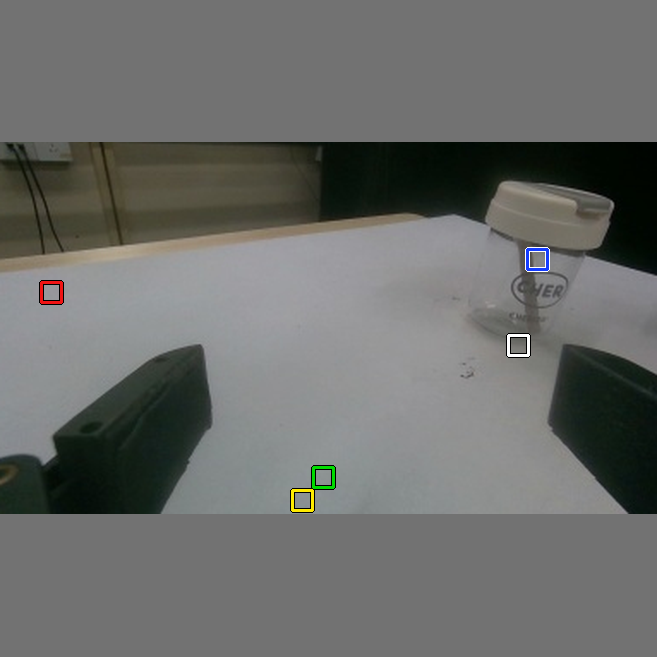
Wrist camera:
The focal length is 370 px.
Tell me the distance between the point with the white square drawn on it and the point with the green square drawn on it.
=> roughly 21.5 cm
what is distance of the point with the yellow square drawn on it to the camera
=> It's about 16.2 cm away.
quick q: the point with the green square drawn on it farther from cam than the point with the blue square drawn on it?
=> No.
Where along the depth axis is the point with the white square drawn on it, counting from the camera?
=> About 30.4 cm.
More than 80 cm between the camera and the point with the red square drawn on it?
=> No.
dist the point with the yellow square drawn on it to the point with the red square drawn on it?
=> It comes to 28.0 cm.
